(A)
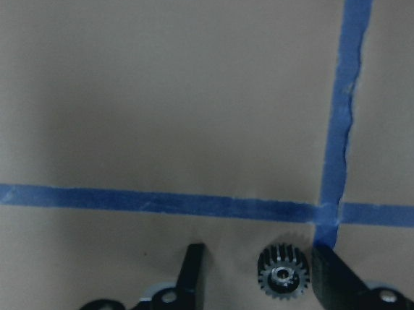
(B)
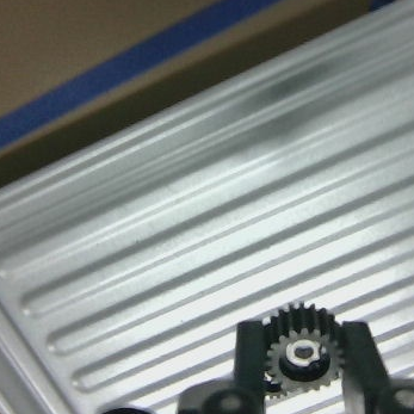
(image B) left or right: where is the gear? right
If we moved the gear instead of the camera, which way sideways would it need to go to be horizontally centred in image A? left
